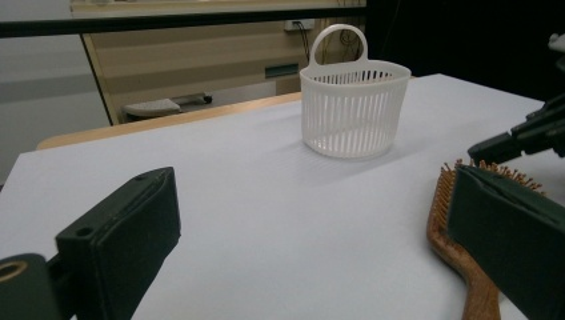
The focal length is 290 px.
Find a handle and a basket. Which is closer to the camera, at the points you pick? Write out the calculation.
Handle: at (337, 27), depth ≈ 35.3 cm
Basket: at (353, 91), depth ≈ 30.0 cm
Compare the depths: 30.0 < 35.3
Answer: basket
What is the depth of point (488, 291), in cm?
18.0
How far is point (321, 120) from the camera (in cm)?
33.3
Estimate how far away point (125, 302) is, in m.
0.064
